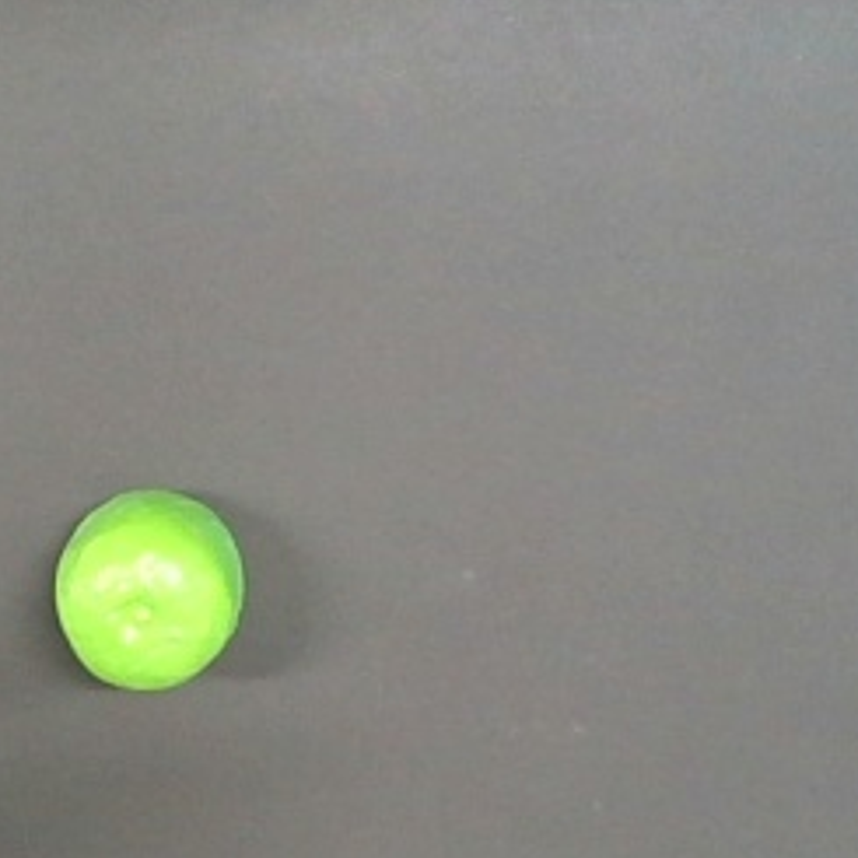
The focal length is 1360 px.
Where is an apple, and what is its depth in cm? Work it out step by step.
Location: (155, 590)
Edges: (150, 492), (150, 691)
Size in pixels = 691 - 492 = 199 px
True size ≈ 7.9 cm
Depth = focal length × true size / size in pixels = 1360 × 7.9 / 199 = 54.0 cm
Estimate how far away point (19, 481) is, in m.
0.573
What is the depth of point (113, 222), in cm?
54.9
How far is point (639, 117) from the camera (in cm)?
54.0
